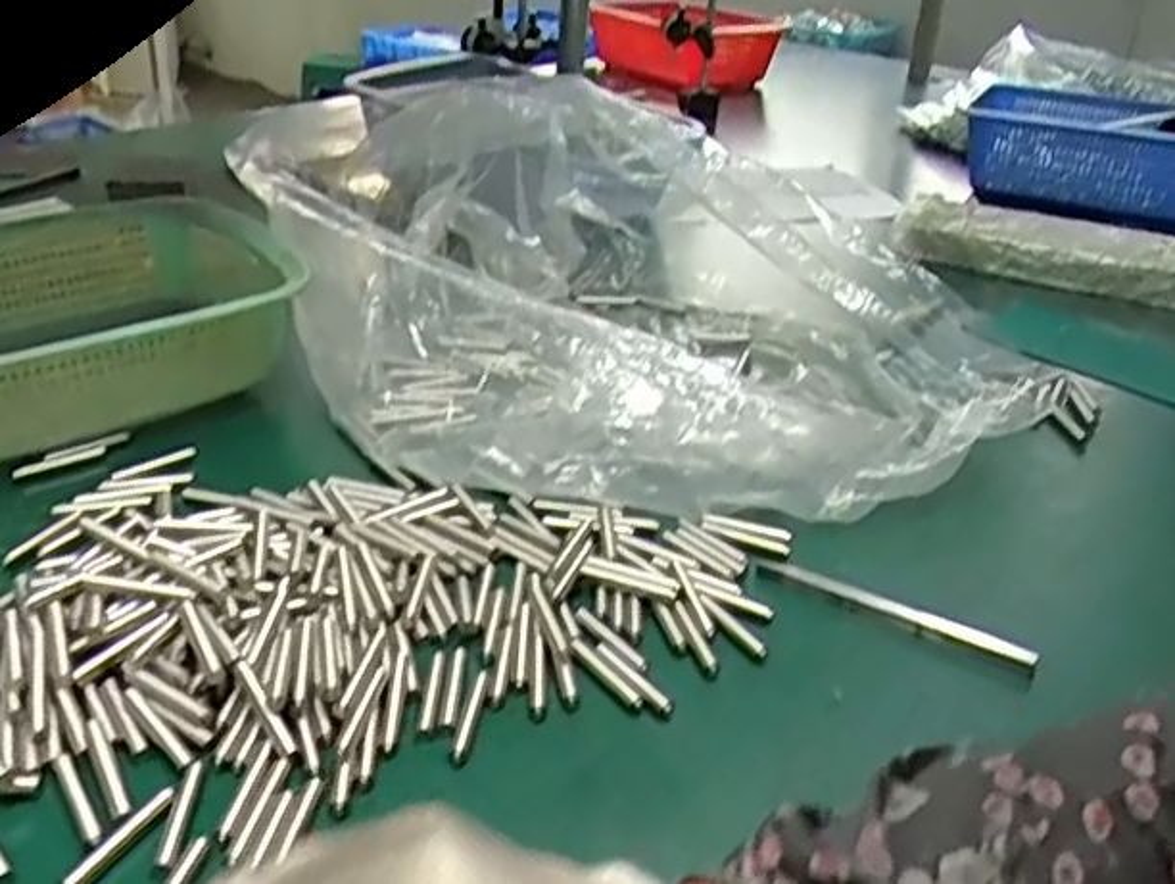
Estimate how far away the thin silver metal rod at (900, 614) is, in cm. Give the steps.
Edge pixels: (756, 561), (1040, 661)
Actual size ≈ 14.5 cm
Size in the image = √((1040 - 756)² + (661 - 561)²) = 301 px
Focal length ≈ 1080 px
Distance from the camera = focal length · actual size / size in the image = 1080 · 14.5 / 301 = 52.0 cm
